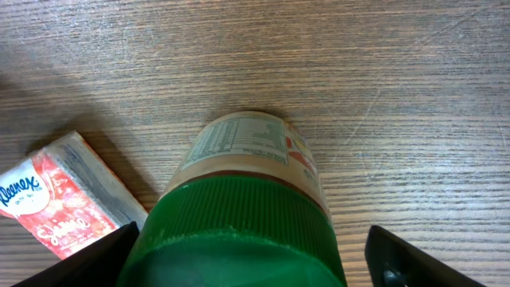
Lining the jaws up with the green lid at (x=236, y=232) requires a translation of 3 mm left and 28 mm up.
